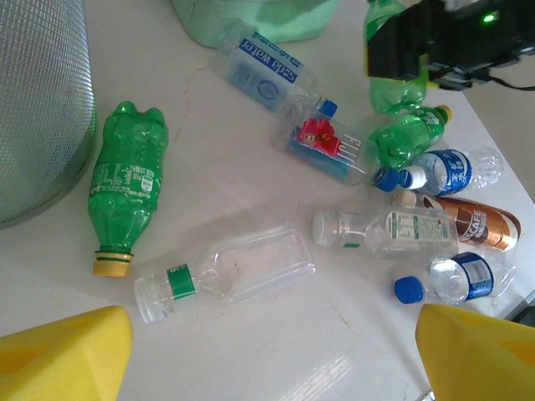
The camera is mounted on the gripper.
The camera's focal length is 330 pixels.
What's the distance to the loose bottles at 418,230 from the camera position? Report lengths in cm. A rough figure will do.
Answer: 37 centimeters
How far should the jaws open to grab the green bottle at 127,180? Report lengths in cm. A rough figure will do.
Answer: 6 centimeters
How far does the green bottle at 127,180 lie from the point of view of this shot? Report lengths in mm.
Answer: 282 millimeters
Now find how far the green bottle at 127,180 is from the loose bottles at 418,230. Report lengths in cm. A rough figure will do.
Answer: 31 centimeters
